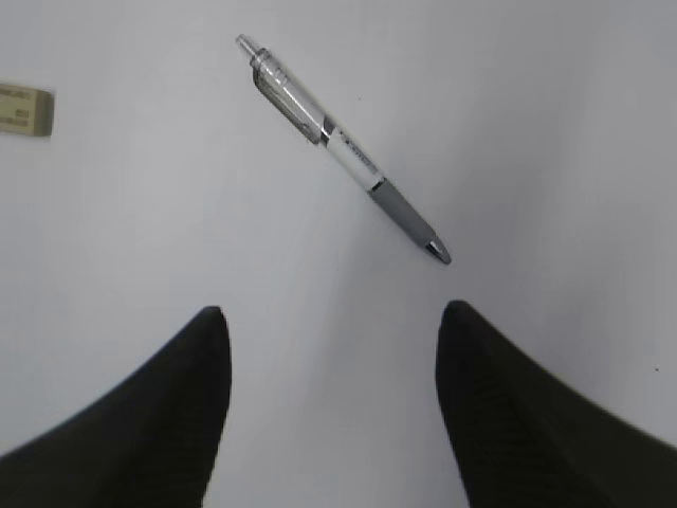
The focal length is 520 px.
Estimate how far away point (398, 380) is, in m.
0.275
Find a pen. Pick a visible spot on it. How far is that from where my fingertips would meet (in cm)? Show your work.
Where the fingertips would meet: pixel (335, 343), depth: about 12.1 cm
Pen: pixel (345, 149), depth: about 24.6 cm
Ahead = object depth - fingertip depth = 24.6 - 12.1 = 12.5 cm
Right of the fingertips: about 0.4 cm
Down from the fingertips: about -6.6 cm
Straight-line distance = sqrt(ahead^2 + right^2 + down^2) = sqrt(12.5^2 + 0.4^2 + (-6.6)^2) = 14.1 cm
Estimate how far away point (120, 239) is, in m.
0.255
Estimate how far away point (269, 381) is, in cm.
27.1
